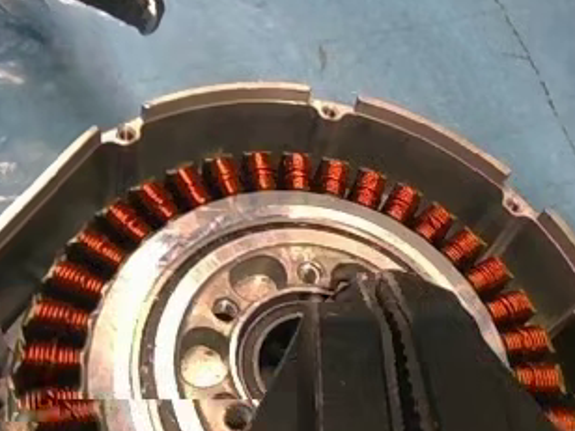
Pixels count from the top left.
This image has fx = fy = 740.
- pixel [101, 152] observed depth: 11.8 cm
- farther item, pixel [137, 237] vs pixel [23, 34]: pixel [23, 34]
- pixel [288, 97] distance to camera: 13.0 cm
